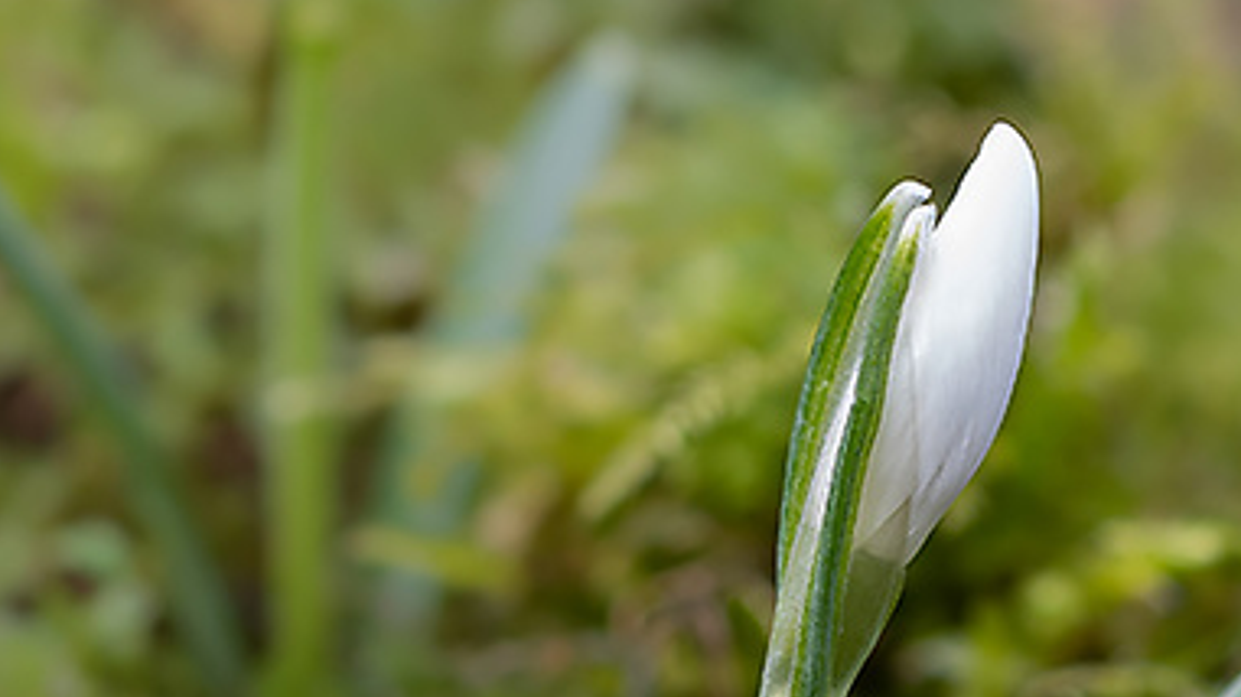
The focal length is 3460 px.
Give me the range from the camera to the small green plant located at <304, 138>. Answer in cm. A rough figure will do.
Looks like 24 cm.
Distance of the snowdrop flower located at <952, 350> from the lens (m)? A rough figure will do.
0.16 m from the camera.
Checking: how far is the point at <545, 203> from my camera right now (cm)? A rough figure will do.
Approximately 27 cm.
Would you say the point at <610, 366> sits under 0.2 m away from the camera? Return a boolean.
False
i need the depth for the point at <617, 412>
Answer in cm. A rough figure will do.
That's 25 cm.
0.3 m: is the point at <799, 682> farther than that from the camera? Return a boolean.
False
